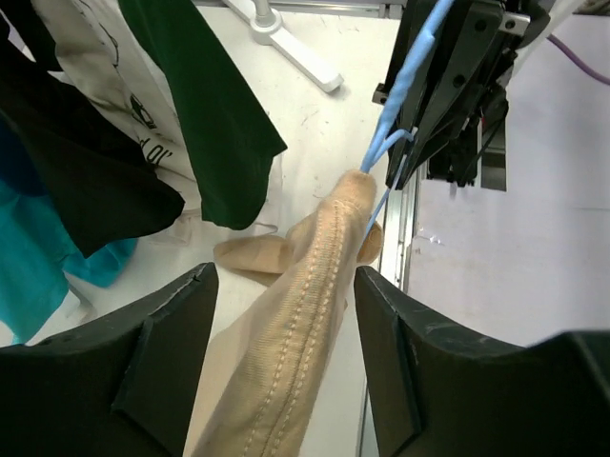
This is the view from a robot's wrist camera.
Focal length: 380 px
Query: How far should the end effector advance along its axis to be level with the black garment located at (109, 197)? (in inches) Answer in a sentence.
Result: Projected onto the approach axis, the distance from the fingertips to the black garment located at (109, 197) comes to 6.0in.
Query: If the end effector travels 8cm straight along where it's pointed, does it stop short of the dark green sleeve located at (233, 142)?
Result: Yep.
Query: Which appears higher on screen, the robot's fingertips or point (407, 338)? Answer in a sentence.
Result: The robot's fingertips are higher in the photo.
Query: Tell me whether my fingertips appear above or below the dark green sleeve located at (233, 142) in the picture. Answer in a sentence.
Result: In the picture, the fingertips are below the dark green sleeve located at (233, 142).
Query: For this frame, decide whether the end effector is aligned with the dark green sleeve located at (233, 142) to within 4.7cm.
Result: Nope.
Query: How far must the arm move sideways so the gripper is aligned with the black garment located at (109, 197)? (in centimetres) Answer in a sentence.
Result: Lining my fingers up with the black garment located at (109, 197) takes a sideways move of 16.5cm left.
